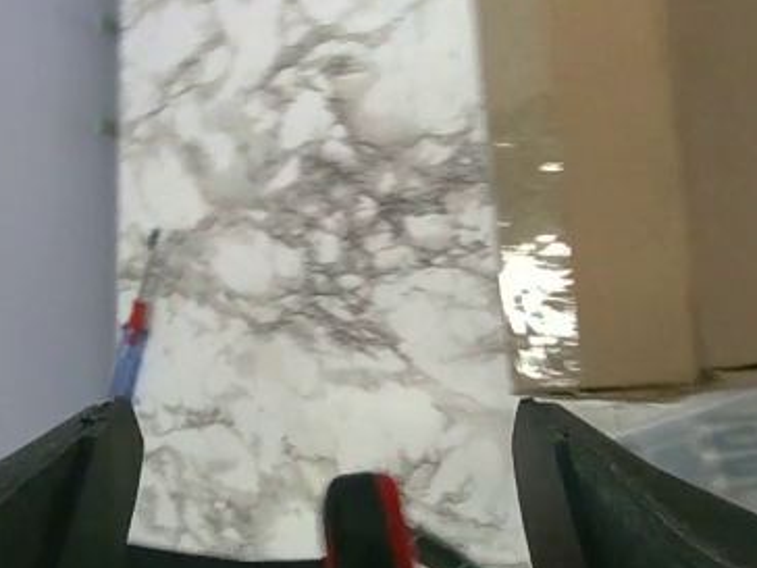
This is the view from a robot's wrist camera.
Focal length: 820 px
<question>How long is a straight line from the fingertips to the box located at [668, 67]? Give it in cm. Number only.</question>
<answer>14.2</answer>
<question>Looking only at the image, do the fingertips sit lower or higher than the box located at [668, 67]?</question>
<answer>lower</answer>
